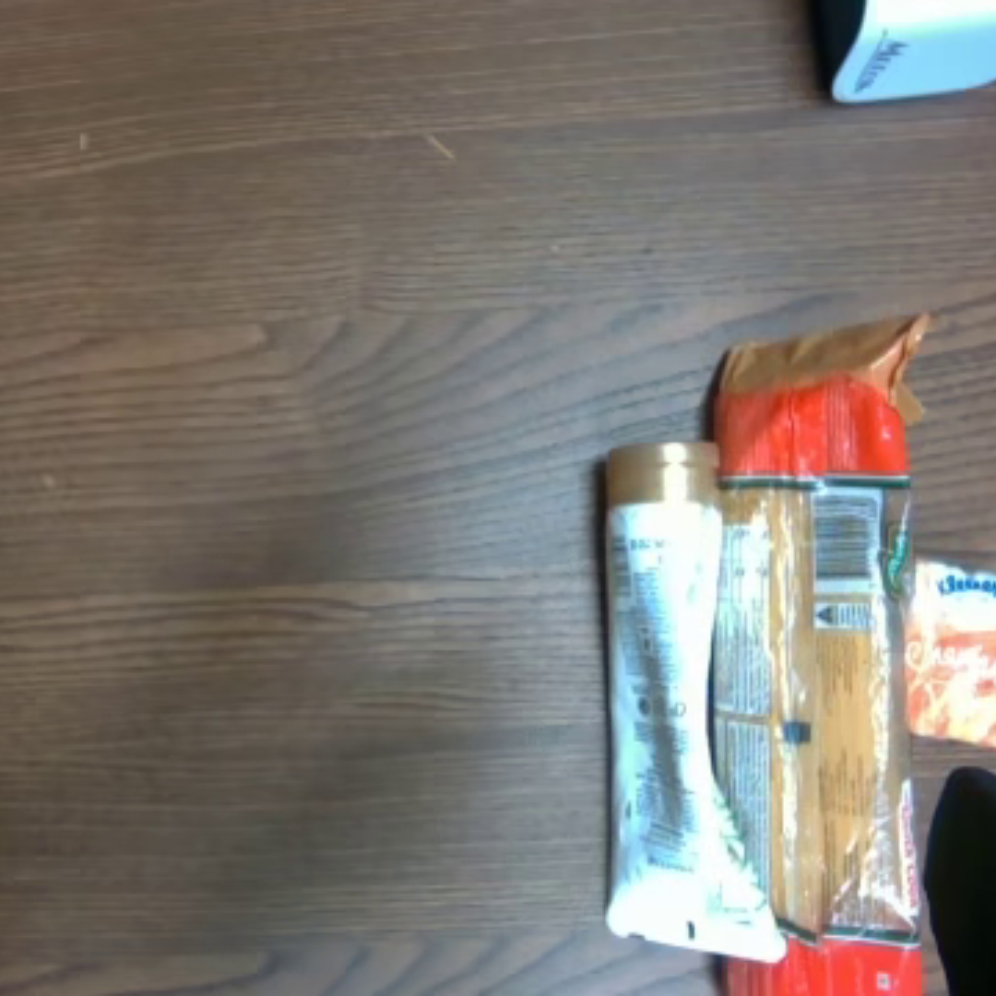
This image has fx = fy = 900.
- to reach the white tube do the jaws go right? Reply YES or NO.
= YES
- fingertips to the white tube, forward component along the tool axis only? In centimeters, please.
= 18.3
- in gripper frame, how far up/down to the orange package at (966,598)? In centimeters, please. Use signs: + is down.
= 13.3
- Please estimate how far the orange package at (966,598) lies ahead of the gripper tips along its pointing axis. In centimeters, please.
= 25.4
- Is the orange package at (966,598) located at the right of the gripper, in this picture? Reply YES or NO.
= YES
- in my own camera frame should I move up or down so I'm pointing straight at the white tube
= down
